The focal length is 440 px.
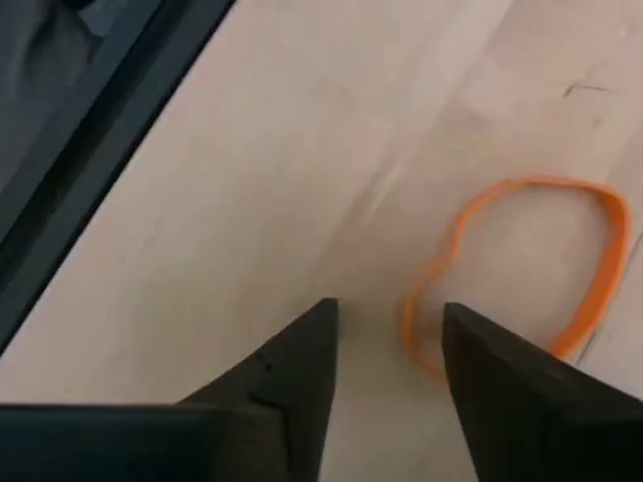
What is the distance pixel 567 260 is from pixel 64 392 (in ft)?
0.41

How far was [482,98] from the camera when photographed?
10.1cm

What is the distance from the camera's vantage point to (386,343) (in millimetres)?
104

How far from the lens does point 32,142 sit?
103 millimetres

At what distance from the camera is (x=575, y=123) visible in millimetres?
101

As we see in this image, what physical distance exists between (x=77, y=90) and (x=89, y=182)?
0.068 ft

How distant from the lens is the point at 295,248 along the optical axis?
0.10m

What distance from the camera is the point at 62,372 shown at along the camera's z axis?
0.11 meters

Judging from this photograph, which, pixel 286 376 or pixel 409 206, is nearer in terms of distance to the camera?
pixel 286 376

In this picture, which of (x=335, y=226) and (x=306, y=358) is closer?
(x=306, y=358)

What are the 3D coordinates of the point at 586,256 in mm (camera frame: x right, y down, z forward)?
(66, 4, 103)

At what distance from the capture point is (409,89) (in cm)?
10.1

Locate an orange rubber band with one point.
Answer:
(520, 268)

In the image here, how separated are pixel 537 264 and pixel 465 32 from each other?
2.30 inches

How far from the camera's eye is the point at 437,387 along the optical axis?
0.10m

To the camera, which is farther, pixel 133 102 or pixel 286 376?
pixel 133 102

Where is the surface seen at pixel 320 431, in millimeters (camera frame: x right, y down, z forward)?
(0, 37, 84)

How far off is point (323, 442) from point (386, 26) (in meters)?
0.09
